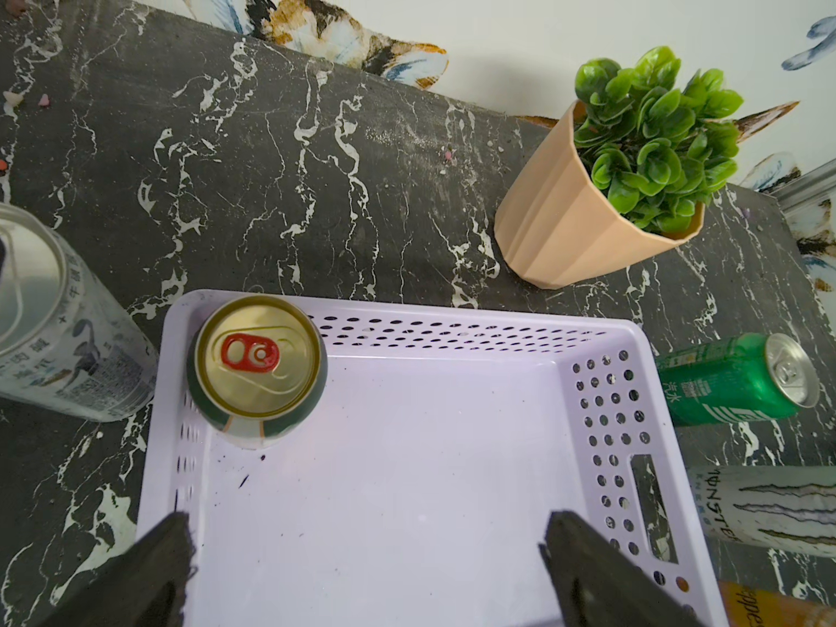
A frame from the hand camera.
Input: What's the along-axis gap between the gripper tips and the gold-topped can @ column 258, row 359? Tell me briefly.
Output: Around 0.078 meters to go.
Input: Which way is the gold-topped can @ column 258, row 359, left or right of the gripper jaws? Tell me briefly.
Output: I'd say left.
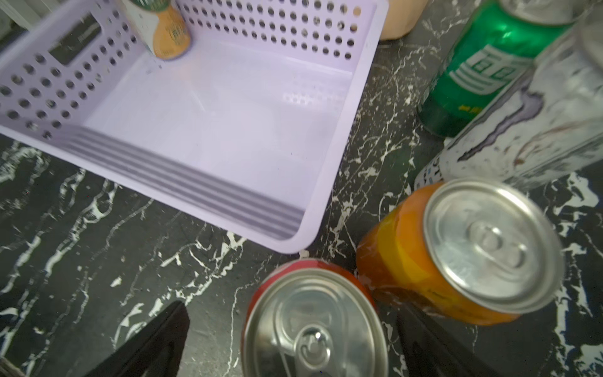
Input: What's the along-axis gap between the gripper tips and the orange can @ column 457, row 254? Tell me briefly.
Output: Around 0.008 meters to go.
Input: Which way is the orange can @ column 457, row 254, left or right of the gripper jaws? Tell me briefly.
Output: I'd say right.
